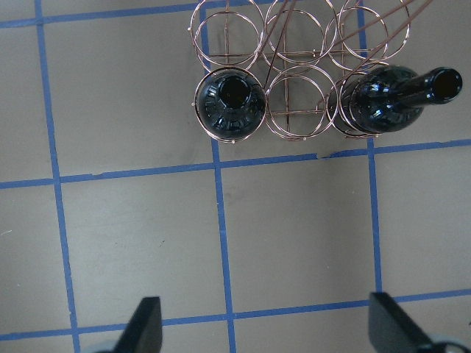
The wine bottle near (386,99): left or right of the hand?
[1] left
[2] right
[2]
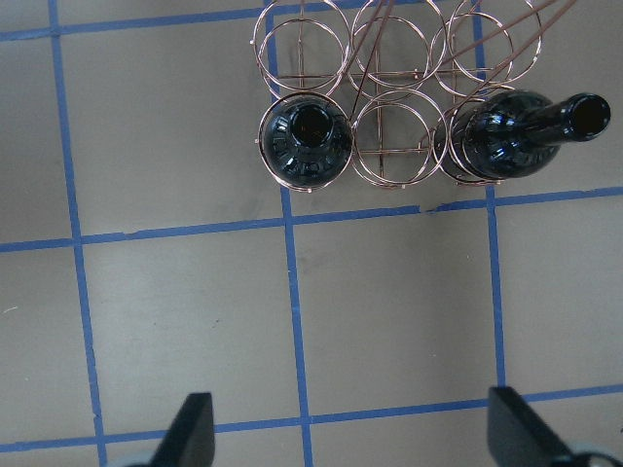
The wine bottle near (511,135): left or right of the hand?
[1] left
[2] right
[2]
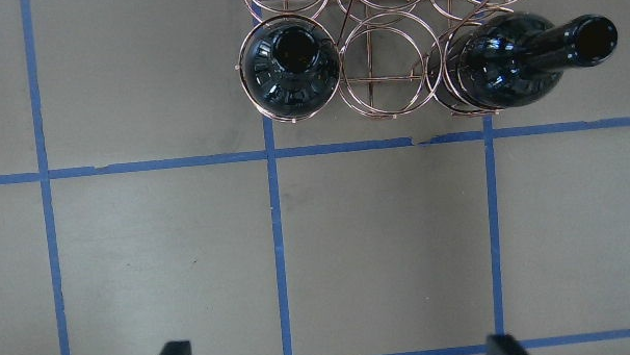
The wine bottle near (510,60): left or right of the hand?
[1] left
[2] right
[2]
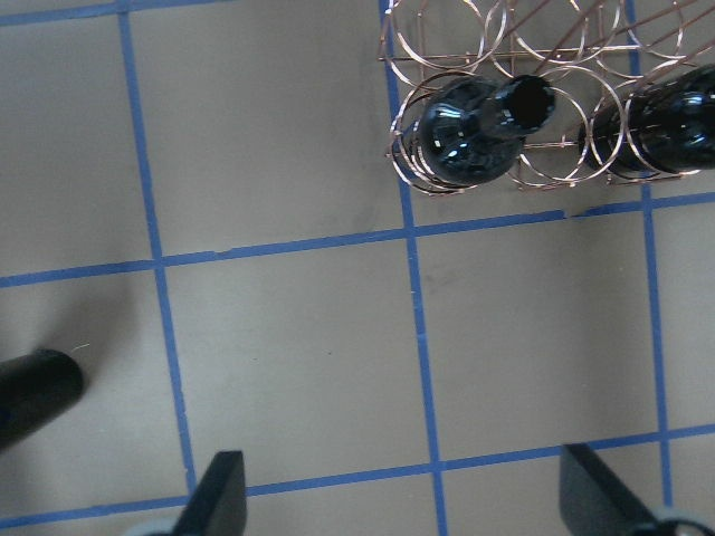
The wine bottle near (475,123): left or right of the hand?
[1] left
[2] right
[2]
